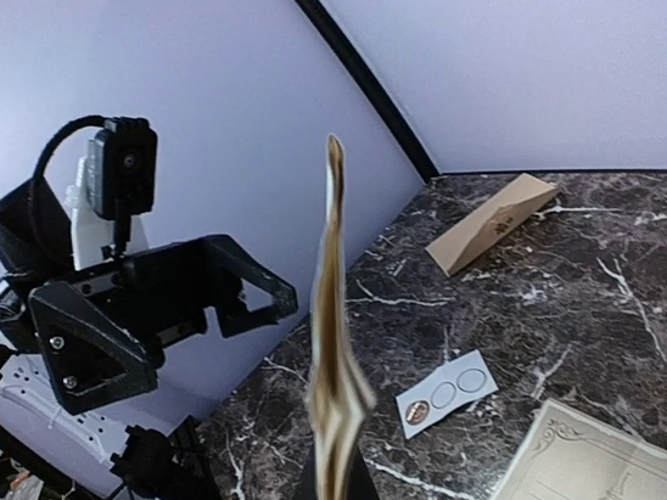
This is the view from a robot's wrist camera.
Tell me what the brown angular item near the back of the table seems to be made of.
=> Brown cardboard or paper
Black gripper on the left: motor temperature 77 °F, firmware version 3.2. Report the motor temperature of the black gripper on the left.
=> The motor temperature of the black gripper is 77 °F.
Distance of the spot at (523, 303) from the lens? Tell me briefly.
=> About 46.1 centimetres.
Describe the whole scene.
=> A dark, marble-patterned tabletop with white veins holds a brown folded item, a small white card with circles on it, and a cream sheet with a decorative border. A black robotic gripper with a small camera-like device reaches in from the left, and a blurry brown and white pointed shape rises up the middle. Pale walls stand behind the table.
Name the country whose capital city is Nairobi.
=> Kenya
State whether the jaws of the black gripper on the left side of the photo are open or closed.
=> They are open.
